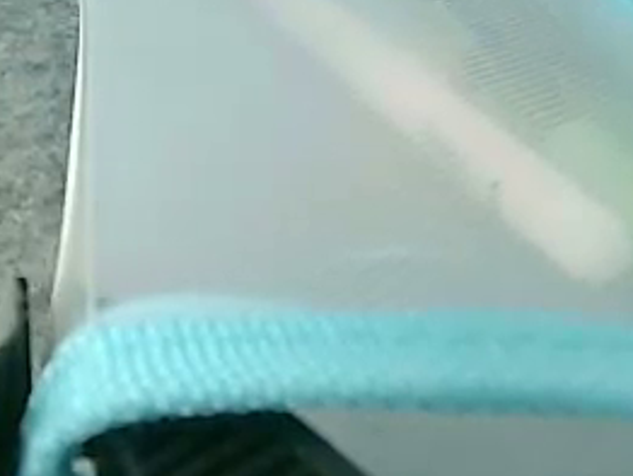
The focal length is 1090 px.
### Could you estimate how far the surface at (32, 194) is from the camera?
23.2 cm from the camera.

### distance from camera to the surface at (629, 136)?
23.2 cm.

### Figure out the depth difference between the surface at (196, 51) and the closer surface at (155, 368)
14.3 cm more distance.

